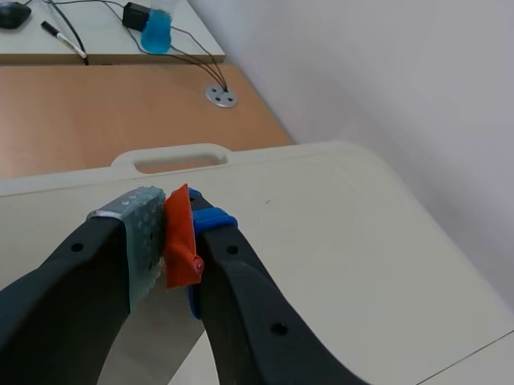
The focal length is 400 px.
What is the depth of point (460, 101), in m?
0.530
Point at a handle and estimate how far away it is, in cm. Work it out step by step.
Position in the image: (211, 154)
Edges: (112, 165), (232, 152)
Span in pixels = √((232 - 112)² + (165 - 152)²) = 121 px
Physical span ≈ 12.8 cm
Depth = focal length × physical span / span in pixels = 400 × 12.8 / 121 = 42.3 cm
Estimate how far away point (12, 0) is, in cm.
85.3
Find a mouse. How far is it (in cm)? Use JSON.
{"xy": [8, 15], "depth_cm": 78.0}
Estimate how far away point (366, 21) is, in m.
0.629
